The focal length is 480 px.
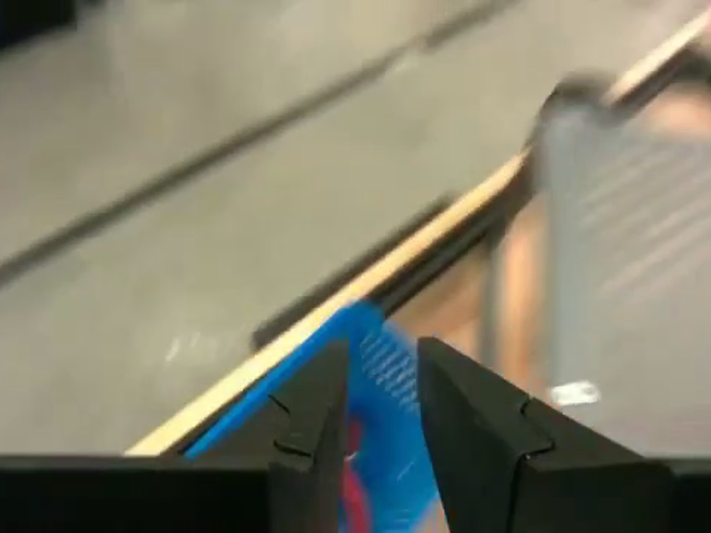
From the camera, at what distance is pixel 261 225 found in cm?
148.8

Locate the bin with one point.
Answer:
[294, 364]

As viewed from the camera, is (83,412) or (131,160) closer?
(83,412)

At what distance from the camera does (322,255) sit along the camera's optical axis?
1.431 metres

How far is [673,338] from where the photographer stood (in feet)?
0.661

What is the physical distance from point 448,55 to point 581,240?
78.89 inches

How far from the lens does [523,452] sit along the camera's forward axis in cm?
6.0

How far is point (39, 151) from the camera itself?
65.21 inches

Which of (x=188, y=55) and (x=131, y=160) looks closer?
(x=131, y=160)

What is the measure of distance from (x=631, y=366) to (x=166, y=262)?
138.3 cm

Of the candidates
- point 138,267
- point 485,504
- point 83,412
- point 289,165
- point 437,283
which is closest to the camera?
point 485,504

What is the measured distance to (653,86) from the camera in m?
0.515

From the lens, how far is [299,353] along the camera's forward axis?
287 mm

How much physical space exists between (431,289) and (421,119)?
5.015ft

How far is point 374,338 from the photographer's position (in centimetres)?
30.2

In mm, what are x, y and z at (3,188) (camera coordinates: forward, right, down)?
(1558, -1176, -260)

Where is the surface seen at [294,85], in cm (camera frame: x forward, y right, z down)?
(189.2, -24.5, -71.6)

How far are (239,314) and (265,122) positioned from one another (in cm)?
80.5
